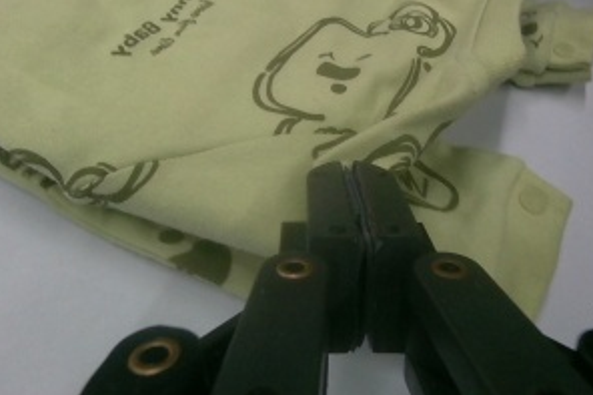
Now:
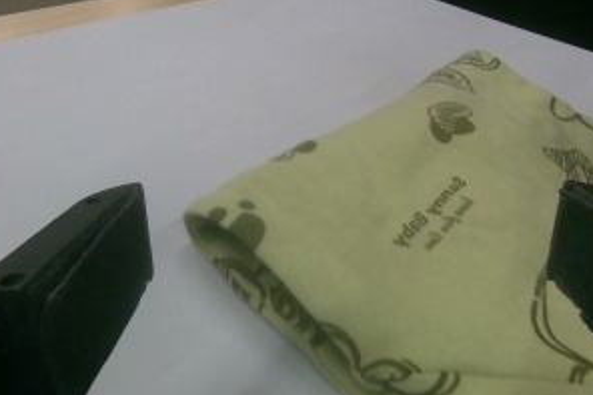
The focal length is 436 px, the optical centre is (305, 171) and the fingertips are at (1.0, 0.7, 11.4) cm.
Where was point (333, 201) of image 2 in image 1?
[42, 27]
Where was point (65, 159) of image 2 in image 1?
out of view
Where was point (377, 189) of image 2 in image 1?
[101, 7]
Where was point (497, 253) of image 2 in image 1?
[231, 43]
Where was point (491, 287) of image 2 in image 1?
[216, 75]
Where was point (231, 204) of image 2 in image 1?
out of view
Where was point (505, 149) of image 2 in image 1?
out of view
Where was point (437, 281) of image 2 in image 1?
[157, 83]
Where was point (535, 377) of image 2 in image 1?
[237, 140]
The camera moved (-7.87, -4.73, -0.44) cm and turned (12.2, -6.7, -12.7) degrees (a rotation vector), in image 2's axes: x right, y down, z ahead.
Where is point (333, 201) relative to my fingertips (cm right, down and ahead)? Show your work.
Same point in image 1: (42, 27)
Lens distortion: small
With the camera's turn undone = (42, 27) rotated by (-12.2, 6.7, 12.7) degrees = (143, 87)
Disparity in x = 143 - 333 = -190 px
Pixels from centre = 143 - 305 = -162 px
Depth = (focal length · move right - pixels from centre · move ahead) / disparity = (436 · (-7.87) - (-162) · (-0.44)) / (-190) = (-3431.32 - 71.28) / (-190) = -3502.6 / (-190) = 18.4 cm
Right of the camera = (x - centre x) · depth / focal length = (333 - 305) · 18.4 / 436 = 1.2 cm
Down from the camera = (y - centre y) · depth / focal length = (201 - 171) · 18.4 / 436 = 1.3 cm
Offset = (right, down, depth) - fingertips = (1.2, 1.3, 18.4) - (1.0, 0.7, 11.4) = (0.2, 0.6, 7.0) cm
If I closed now, would that point be between the fingertips? no
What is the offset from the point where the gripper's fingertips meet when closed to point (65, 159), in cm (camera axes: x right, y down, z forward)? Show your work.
Same point in image 1: out of view, so can't triangulate
Depth ≈ 22.6 cm
Right of the camera ≈ -12.6 cm
Down from the camera ≈ -0.6 cm
Offset = (right, down, depth) - fingertips = (-12.6, -0.6, 22.6) - (1.0, 0.7, 11.4) = (-13.6, -1.3, 11.2) cm
If I closed now, would that point be between the fingertips? no
